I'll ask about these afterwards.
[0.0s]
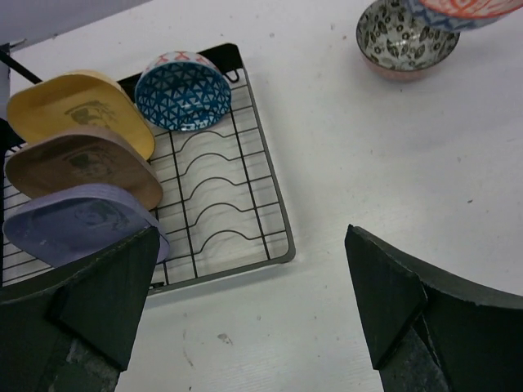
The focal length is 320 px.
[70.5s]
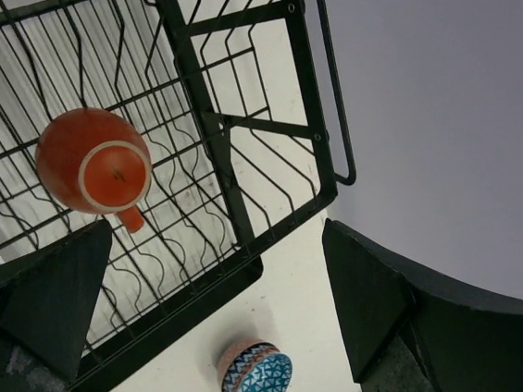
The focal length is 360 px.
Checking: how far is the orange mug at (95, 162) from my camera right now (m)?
0.183m
